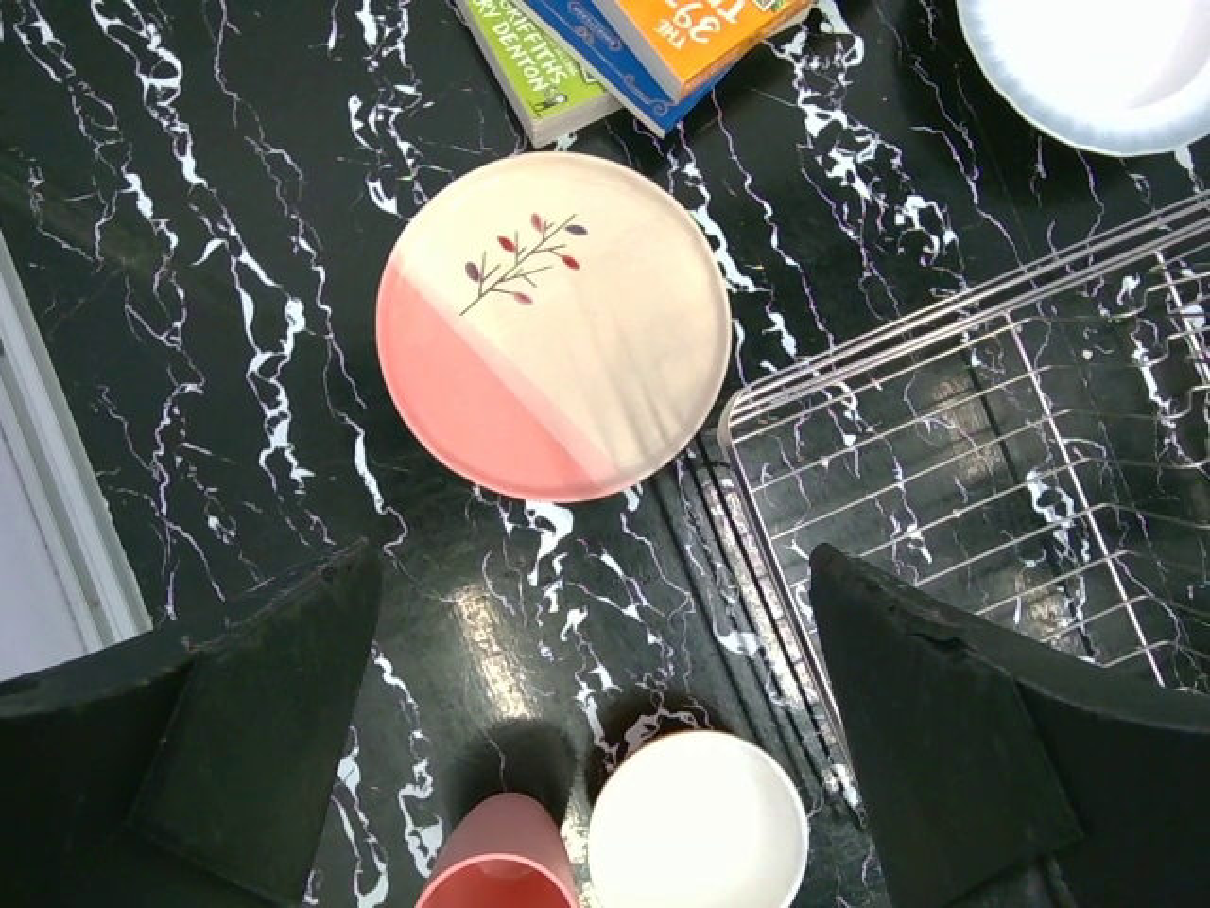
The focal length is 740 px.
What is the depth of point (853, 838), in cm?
44.6
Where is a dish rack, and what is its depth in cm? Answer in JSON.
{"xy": [1002, 445], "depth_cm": 46.6}
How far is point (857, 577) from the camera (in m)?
0.125
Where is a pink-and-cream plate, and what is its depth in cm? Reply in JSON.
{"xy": [556, 311], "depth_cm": 44.3}
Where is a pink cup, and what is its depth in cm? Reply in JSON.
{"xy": [511, 833], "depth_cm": 35.7}
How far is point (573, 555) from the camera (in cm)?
44.3
